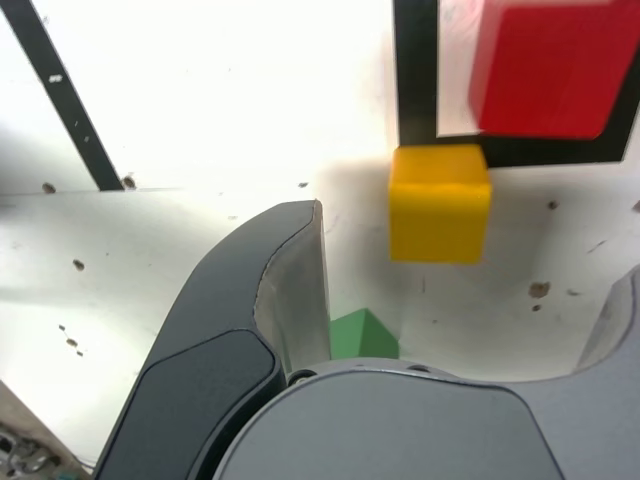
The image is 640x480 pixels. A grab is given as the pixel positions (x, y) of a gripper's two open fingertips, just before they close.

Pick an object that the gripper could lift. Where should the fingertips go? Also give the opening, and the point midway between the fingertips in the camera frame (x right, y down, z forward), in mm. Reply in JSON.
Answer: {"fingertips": [[368, 192], [504, 193]], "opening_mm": 62, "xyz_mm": [56, -23, 185]}

